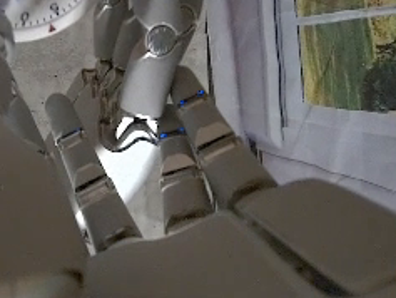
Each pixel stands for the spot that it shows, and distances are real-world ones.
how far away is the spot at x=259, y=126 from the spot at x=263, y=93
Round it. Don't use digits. Seven centimetres.
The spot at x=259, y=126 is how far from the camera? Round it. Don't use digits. Eighty-two centimetres.
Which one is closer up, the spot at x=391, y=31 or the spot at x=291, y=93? The spot at x=391, y=31.
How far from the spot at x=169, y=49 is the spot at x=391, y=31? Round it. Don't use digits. Forty-seven centimetres.
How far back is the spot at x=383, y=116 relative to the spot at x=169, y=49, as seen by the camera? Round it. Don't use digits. Forty-three centimetres.
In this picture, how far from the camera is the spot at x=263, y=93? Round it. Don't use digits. Seventy-nine centimetres.
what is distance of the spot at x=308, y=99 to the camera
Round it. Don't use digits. Sixty-nine centimetres.
